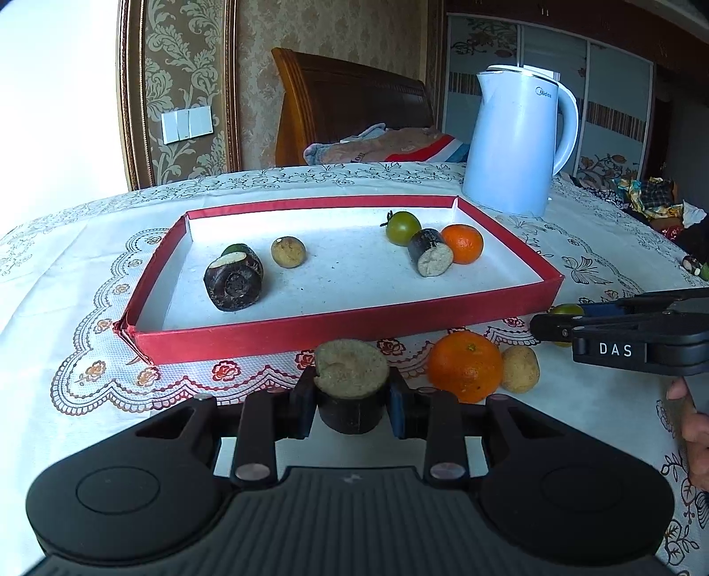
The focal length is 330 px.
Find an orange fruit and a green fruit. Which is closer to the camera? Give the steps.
Orange fruit: pixel (464, 367), depth ≈ 16.2 cm
Green fruit: pixel (402, 224), depth ≈ 31.0 cm
Comparison: 16.2 < 31.0
Closer to the camera: orange fruit
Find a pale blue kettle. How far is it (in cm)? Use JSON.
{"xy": [515, 158], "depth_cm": 42.0}
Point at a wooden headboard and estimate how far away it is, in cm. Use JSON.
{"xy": [333, 99], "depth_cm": 123.9}
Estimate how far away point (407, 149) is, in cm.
133.9
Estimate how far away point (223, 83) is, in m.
0.815
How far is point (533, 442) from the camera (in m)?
0.064
